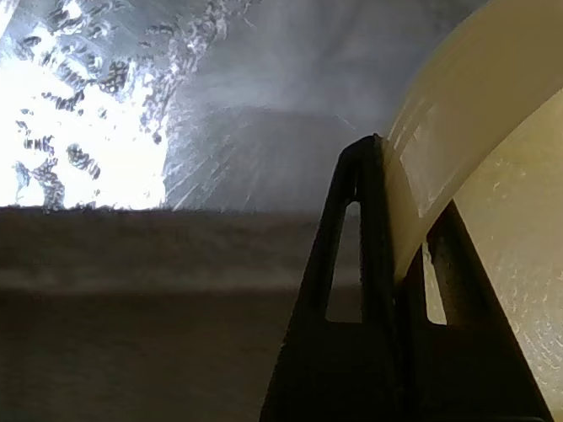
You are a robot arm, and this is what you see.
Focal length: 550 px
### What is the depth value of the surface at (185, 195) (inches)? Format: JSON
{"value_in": 13.4}

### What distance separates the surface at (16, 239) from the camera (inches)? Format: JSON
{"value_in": 12.5}

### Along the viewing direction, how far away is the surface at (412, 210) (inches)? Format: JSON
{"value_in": 3.8}

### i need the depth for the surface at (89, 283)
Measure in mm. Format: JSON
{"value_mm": 328}

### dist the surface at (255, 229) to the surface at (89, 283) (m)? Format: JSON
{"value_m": 0.104}

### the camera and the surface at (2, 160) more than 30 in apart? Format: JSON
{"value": false}

